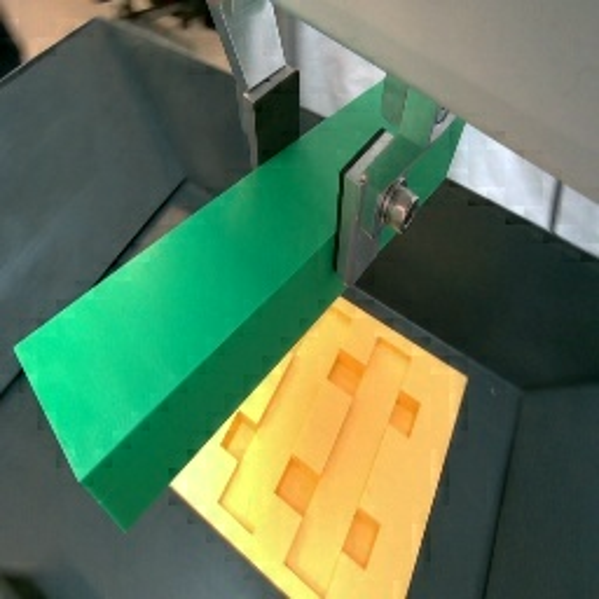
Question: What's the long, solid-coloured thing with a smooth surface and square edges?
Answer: a green rectangular block

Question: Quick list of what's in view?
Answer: A green block, metal gripper fingers with a bolt, a yellow-orange board with recesses, and dark angled panels around them.

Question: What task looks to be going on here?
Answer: The gripper is holding a block over a board with recesses, perhaps to insert it.

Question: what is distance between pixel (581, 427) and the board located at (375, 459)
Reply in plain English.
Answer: About 21.2 centimeters apart.

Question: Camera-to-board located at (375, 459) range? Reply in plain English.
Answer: Close to 35.4 centimeters.

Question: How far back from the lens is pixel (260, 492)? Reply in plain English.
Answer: Its depth is about 34.9 centimeters.

